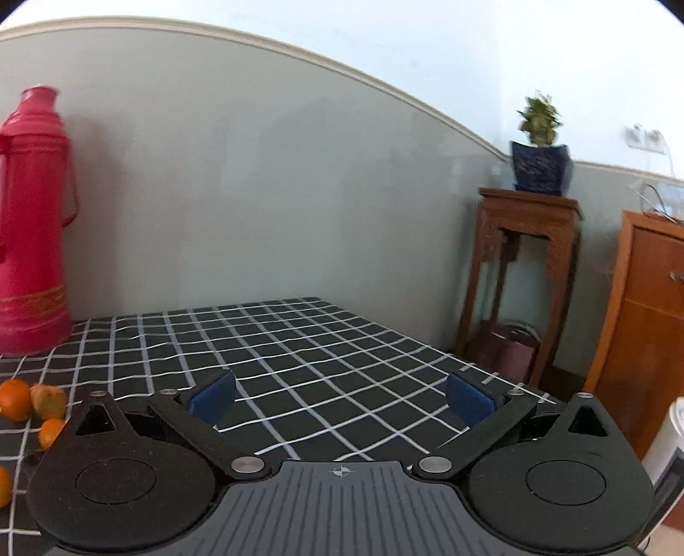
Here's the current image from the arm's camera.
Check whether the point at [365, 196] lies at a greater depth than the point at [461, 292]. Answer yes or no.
No
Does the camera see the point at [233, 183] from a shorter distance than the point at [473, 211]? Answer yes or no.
Yes
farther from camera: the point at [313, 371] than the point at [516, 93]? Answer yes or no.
No
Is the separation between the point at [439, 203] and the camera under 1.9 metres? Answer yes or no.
Yes
